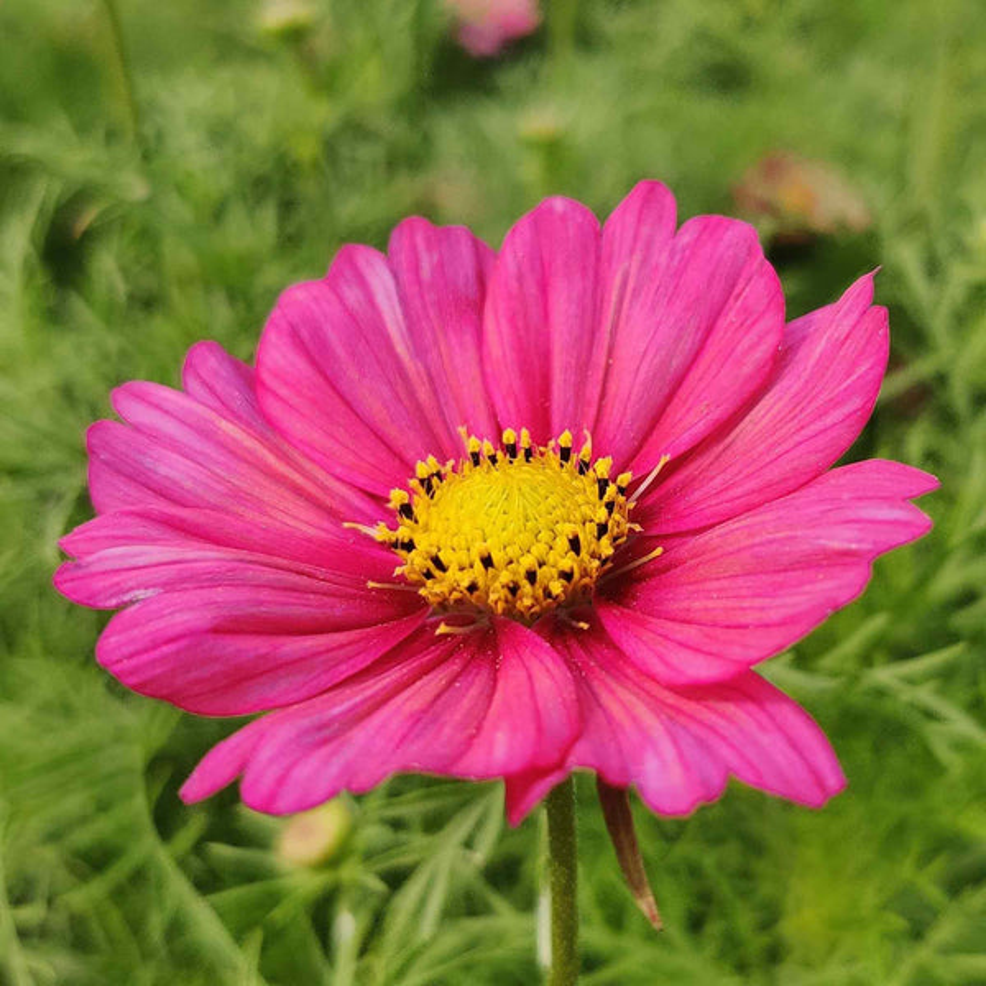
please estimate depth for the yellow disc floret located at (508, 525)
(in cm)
16.2
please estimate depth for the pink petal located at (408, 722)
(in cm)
13.9
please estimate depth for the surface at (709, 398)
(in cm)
16.4
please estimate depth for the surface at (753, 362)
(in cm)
16.0
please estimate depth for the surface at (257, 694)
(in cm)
14.1
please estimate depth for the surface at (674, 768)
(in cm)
13.2
